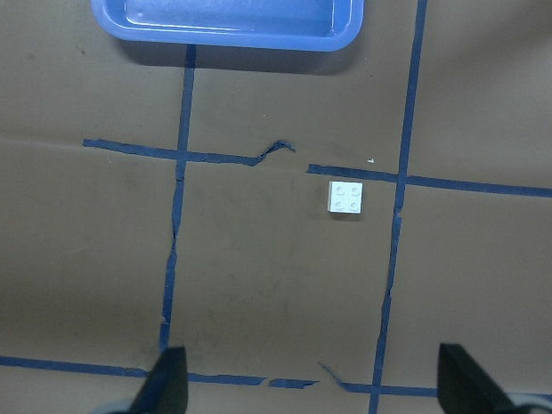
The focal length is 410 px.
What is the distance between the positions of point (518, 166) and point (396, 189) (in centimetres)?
14.2

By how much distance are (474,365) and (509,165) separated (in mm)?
396

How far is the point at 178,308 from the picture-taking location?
0.445m

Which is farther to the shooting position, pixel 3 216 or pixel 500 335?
pixel 500 335

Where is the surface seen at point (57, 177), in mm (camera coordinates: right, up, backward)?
(-227, 31, -432)

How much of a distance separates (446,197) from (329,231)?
0.136 m

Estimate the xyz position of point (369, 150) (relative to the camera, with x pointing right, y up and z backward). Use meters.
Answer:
(0.103, 0.062, -0.447)

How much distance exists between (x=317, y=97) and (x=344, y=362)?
293mm

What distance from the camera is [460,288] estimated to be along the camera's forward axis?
0.460 m

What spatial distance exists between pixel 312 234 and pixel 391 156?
122 mm

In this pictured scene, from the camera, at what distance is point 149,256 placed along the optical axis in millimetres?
441

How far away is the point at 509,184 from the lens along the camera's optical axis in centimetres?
45.7

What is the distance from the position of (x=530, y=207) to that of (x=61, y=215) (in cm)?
51.2

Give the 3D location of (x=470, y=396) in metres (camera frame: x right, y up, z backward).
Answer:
(0.057, -0.056, -0.120)

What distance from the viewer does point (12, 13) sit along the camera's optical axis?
0.420 m

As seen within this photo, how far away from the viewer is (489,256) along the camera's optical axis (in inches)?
18.10

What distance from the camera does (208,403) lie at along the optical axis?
45.2 centimetres

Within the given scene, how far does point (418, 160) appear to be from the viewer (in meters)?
0.451

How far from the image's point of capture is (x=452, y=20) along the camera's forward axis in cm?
44.5
